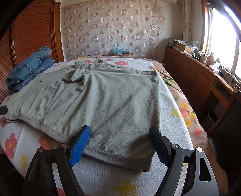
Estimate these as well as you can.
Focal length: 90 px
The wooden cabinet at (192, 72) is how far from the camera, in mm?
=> 989 mm
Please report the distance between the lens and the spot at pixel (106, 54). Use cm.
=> 188.5 cm
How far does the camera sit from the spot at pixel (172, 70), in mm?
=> 1546 mm
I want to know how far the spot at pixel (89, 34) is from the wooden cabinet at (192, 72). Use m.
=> 2.096 m
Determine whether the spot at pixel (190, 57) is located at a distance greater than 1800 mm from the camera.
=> no
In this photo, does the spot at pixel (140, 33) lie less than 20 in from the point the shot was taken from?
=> no
